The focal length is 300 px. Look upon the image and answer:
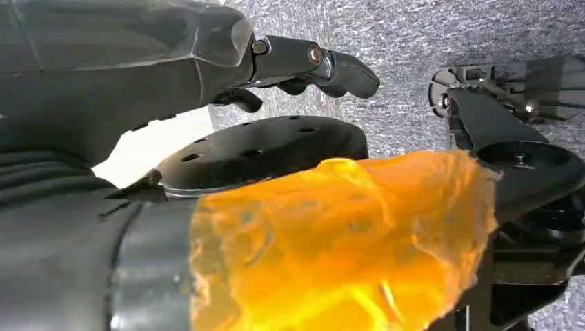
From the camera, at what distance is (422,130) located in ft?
2.176

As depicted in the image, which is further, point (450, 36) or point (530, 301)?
point (450, 36)

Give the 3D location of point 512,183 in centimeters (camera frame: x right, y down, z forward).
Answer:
(11.4, 0.9, 15.5)

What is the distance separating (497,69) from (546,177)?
0.418 metres

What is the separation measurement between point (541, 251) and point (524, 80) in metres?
0.430

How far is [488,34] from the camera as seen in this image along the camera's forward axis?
0.502 metres

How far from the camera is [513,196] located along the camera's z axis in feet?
0.477

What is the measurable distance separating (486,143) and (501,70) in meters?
0.363

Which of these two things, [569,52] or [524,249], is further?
[569,52]

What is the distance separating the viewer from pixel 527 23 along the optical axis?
461 mm

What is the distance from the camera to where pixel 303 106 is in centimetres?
92.1

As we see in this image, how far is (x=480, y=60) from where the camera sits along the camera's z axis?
52.3cm

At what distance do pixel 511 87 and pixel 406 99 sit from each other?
213 mm

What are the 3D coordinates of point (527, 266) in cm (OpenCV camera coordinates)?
(11.6, 5.0, 14.8)

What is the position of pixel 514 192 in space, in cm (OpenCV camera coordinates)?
(10.9, 1.3, 14.7)

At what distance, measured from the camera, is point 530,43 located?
46.6 cm

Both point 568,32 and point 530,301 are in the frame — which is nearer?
point 530,301

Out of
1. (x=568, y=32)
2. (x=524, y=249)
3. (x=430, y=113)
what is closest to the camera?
(x=524, y=249)

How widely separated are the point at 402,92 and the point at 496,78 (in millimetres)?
200

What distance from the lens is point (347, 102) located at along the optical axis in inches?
31.09

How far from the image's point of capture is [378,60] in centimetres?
67.4

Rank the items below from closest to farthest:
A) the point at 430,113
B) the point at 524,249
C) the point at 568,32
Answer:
the point at 524,249
the point at 568,32
the point at 430,113

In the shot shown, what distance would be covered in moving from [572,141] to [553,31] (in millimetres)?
180
